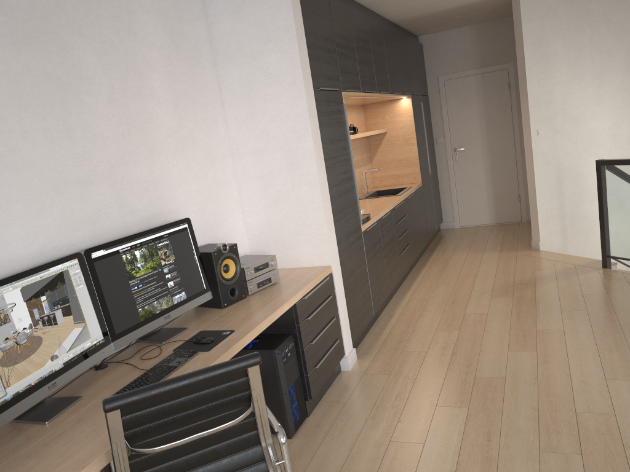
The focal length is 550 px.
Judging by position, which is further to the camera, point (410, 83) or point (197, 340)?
point (410, 83)

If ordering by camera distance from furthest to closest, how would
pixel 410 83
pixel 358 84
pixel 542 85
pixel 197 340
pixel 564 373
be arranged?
pixel 410 83, pixel 542 85, pixel 358 84, pixel 564 373, pixel 197 340

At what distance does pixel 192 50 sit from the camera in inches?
132

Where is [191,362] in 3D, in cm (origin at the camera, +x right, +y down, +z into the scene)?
(-52, 54, 232)

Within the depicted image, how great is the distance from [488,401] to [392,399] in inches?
21.4

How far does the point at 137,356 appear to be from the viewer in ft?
8.17

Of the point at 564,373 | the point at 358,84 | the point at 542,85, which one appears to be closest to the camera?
the point at 564,373

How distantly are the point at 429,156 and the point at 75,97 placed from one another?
5.37 metres

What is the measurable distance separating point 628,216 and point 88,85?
14.4 ft

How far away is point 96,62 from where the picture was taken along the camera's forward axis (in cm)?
261

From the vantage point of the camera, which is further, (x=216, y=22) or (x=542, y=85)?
(x=542, y=85)

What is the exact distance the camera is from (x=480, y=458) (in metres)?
2.58

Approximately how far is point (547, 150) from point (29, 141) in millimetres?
5191

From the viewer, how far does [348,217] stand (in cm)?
401

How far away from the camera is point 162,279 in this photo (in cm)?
269

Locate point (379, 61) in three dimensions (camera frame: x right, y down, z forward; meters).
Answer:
(0.61, -1.66, 5.19)

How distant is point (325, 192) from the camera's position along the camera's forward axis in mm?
3613

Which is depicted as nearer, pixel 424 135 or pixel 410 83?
pixel 410 83

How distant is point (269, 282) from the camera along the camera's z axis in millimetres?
3336

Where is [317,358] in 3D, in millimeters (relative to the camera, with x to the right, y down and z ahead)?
(13, 738, 3281)

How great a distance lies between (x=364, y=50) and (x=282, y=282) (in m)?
2.42

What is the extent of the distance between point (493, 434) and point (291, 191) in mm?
1878

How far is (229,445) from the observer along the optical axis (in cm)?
178
